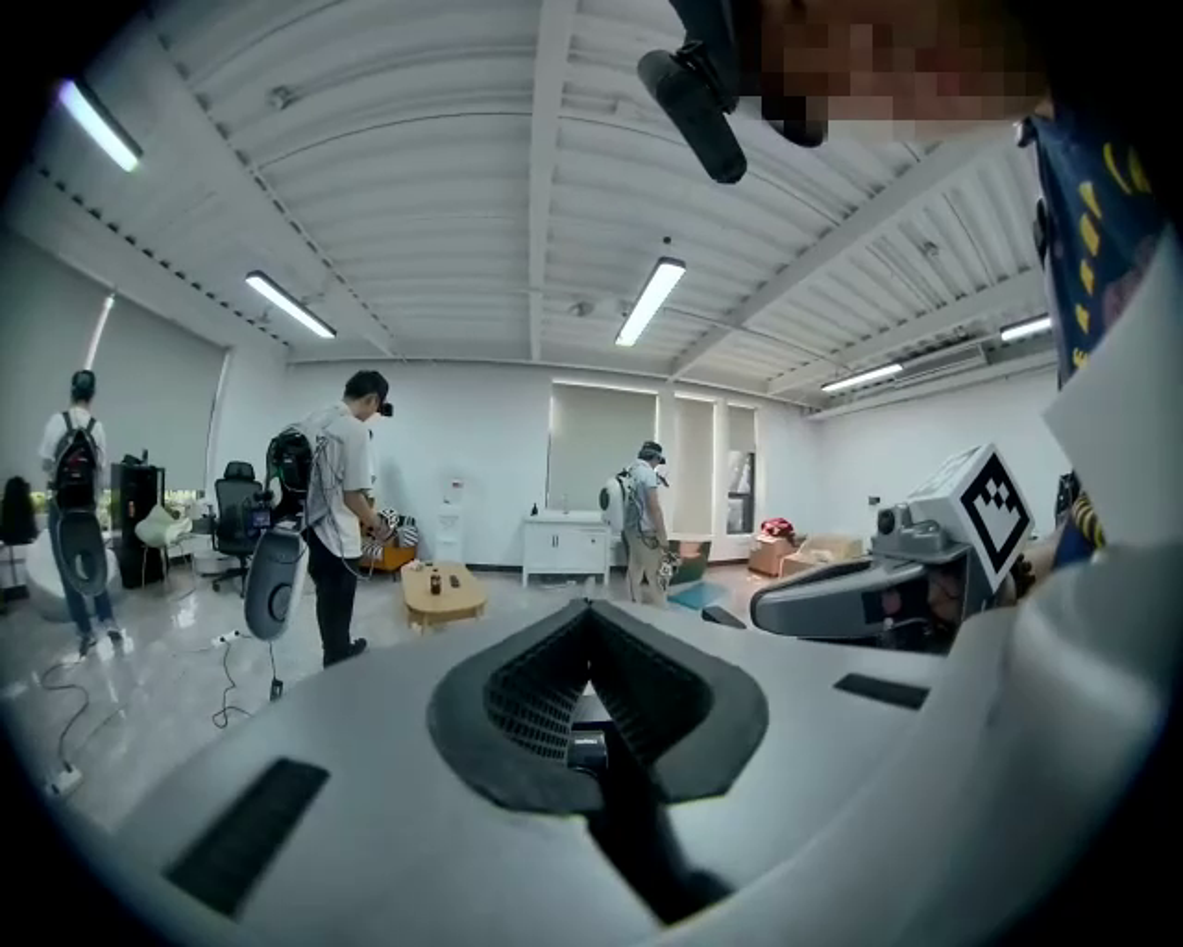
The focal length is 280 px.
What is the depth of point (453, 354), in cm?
327.2
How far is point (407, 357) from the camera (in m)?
3.174
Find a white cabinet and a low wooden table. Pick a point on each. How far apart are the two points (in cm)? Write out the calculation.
White cabinet: at (566, 544), depth ≈ 314.2 cm
Low wooden table: at (451, 603), depth ≈ 146.4 cm
Offset across the image ≈ 57.7 cm
Depth offset = 314.2 - 146.4 = 167.8 cm
Straight-line distance = sqrt(offset across the image^2 + depth offset^2) = sqrt(57.7^2 + 167.8^2) = 177.4 cm
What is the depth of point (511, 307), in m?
2.603
